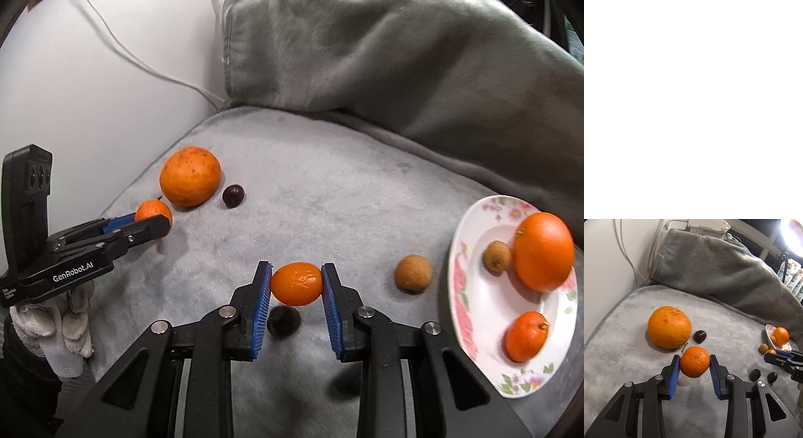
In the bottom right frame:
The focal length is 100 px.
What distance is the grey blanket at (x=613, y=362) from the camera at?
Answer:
4.4 inches.
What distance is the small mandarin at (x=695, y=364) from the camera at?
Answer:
3.9 inches.
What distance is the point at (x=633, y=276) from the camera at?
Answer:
9.0 inches.
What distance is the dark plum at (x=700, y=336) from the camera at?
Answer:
7.5 inches.
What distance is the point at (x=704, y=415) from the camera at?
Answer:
4.1 inches.
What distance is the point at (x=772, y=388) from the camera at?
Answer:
6.1 inches.
